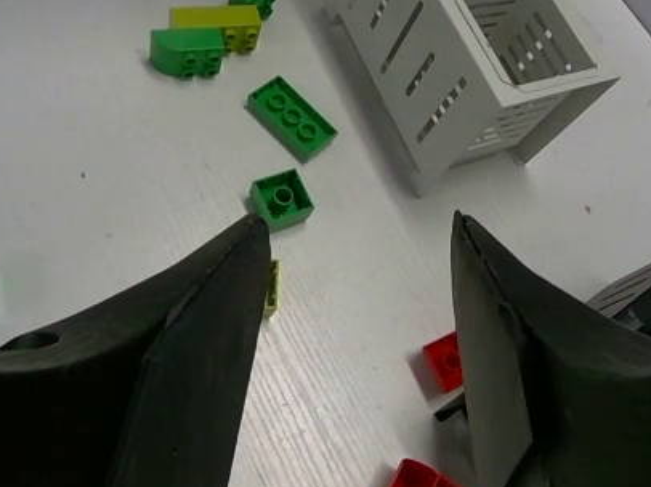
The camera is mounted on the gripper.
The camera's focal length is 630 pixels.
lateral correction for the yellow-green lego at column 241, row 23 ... left
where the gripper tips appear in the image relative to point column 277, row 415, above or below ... above
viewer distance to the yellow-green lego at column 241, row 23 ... 460 mm
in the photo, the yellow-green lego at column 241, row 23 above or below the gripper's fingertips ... above
